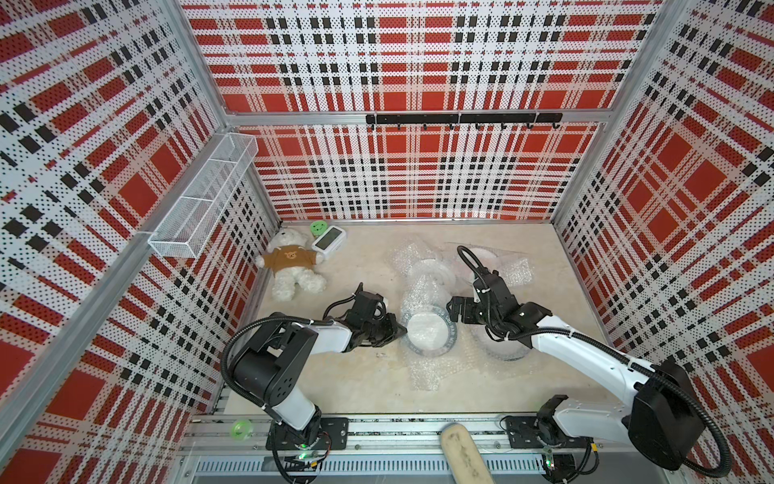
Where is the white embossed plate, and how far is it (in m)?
(429, 280), 0.932 m
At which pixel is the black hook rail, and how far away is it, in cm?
(554, 119), 89.5 cm
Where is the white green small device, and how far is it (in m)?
(330, 239), 1.113 m
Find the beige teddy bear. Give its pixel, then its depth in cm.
(288, 255), 101.5 cm
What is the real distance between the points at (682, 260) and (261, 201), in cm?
131.1
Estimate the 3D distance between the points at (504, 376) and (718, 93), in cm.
81.3
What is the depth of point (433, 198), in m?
1.224
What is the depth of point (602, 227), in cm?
99.2
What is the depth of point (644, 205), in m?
0.817
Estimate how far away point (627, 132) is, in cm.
88.2
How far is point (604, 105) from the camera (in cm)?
90.9
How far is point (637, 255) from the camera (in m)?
0.852
